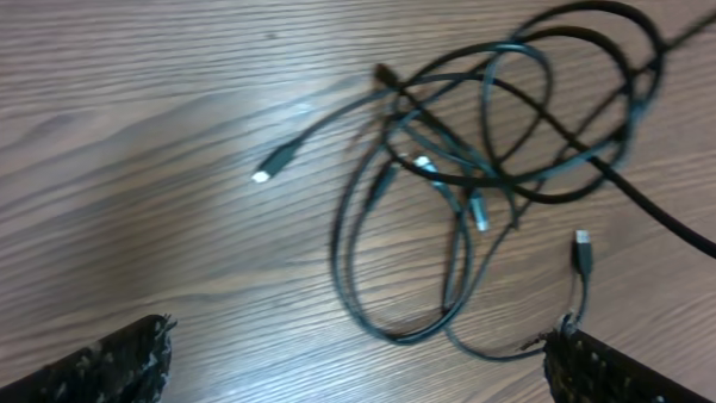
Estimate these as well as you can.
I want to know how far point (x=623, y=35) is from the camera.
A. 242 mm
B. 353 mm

B. 353 mm

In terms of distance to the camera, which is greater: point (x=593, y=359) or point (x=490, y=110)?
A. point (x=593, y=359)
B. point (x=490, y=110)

B. point (x=490, y=110)

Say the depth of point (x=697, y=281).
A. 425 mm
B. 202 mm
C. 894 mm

A. 425 mm

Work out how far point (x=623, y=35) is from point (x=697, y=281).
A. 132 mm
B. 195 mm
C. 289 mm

C. 289 mm

